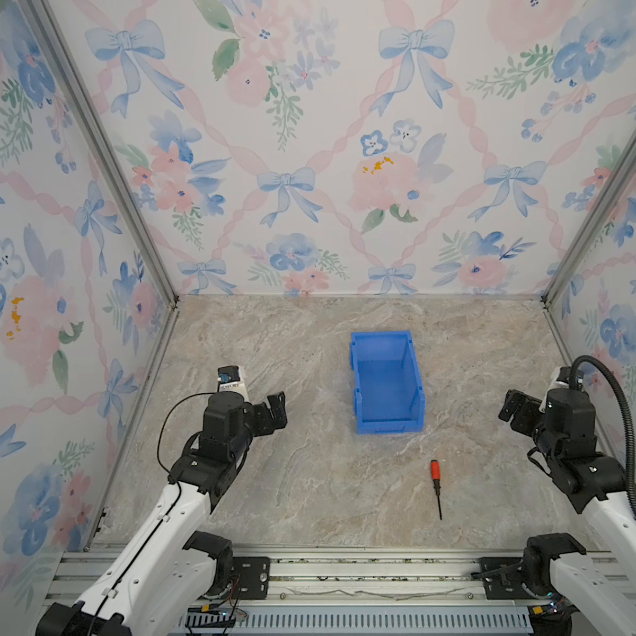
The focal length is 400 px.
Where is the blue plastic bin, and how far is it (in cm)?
(387, 386), 104.7 cm
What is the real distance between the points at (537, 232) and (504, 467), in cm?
63.6
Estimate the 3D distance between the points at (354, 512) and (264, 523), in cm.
19.0
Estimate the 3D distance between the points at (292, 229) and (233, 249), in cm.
18.6
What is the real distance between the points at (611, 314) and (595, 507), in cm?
64.9
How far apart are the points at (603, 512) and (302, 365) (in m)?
0.730
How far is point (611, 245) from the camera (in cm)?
98.3
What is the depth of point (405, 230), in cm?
108.2
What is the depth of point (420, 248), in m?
1.123
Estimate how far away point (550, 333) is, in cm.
114.1
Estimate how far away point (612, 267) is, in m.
0.993
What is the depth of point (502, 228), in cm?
106.8
